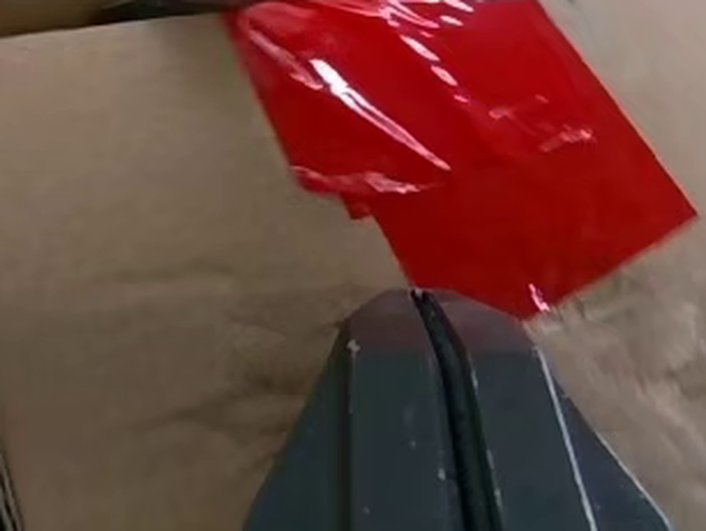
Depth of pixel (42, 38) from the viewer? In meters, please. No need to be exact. around 0.11 meters
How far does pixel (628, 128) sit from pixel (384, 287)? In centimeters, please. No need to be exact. around 5 centimeters
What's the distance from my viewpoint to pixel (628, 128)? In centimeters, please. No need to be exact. around 14 centimeters
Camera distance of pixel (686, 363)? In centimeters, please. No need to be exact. around 12 centimeters
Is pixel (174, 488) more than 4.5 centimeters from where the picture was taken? yes
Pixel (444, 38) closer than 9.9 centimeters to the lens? no
